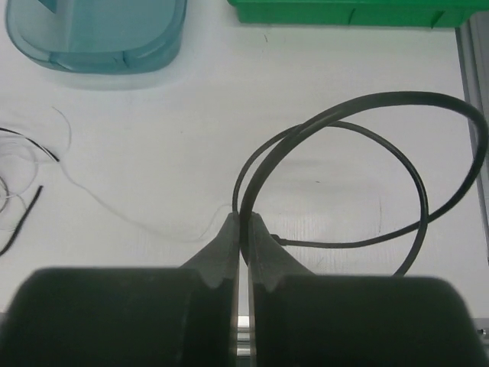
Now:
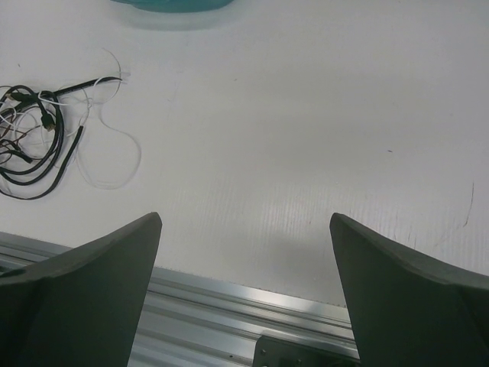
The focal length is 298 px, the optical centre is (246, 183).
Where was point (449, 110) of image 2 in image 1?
[355, 145]
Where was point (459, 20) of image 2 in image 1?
[351, 76]
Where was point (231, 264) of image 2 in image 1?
hidden
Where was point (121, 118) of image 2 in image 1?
[74, 175]
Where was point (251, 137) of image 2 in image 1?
[203, 181]
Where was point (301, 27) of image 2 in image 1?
[233, 84]
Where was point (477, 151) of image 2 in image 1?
[378, 175]
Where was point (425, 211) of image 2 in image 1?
[349, 225]
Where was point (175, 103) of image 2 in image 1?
[128, 157]
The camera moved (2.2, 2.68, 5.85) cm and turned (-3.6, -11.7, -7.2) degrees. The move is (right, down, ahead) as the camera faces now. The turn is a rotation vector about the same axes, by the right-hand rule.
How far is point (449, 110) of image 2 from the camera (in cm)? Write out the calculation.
In image 1: (355, 145)
Lens distortion: small
Corrected for the turn = (355, 145) rotated by (3.6, 11.7, 7.2) degrees = (438, 140)
Shift in y = 140 - 110 = 30 px
Pixels from centre = 140 - 183 = -43 px
Depth = (focal length * move down - pixels from centre * move ahead) / shift = (298 * 2.68 - (-43) * 5.85) / 30 = (798.64 - (-251.55)) / 30 = 1050.19 / 30 = 35.0 cm
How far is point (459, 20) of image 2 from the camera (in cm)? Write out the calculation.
In image 1: (351, 76)
Lens distortion: small
Corrected for the turn = (351, 76) rotated by (3.6, 11.7, 7.2) degrees = (446, 62)
Shift in y = 62 - 20 = 42 px
Pixels from centre = 62 - 183 = -121 px
Depth = (focal length * move down - pixels from centre * move ahead) / shift = (298 * 2.68 - (-121) * 5.85) / 42 = (798.64 - (-707.85)) / 42 = 1506.49 / 42 = 35.9 cm
